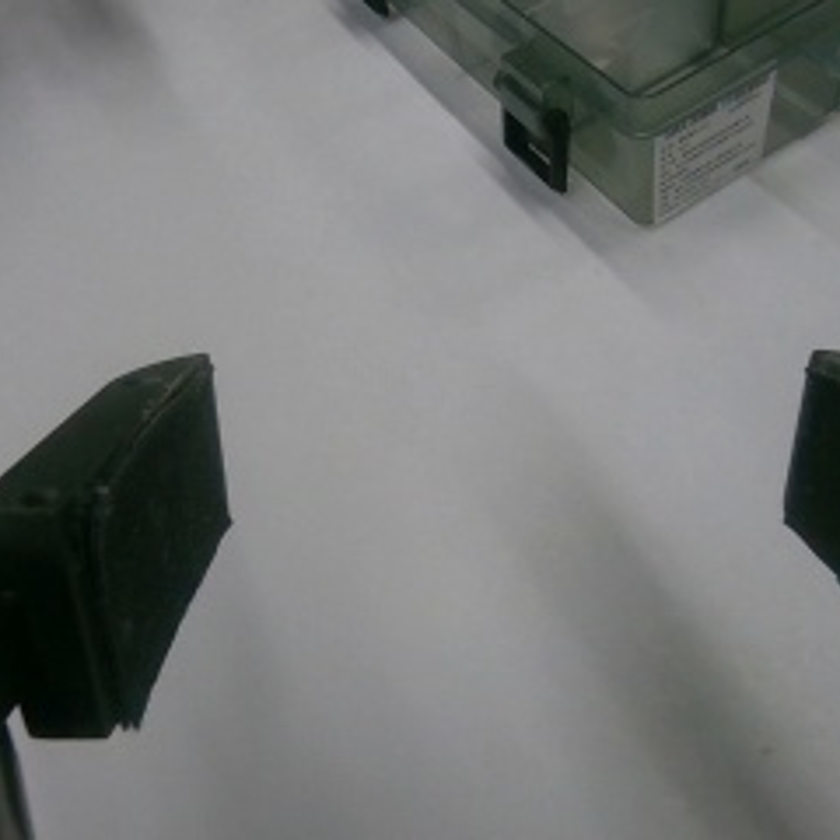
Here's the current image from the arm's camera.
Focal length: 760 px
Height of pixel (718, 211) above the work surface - 0.0 centimeters
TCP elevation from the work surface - 5.2 centimeters
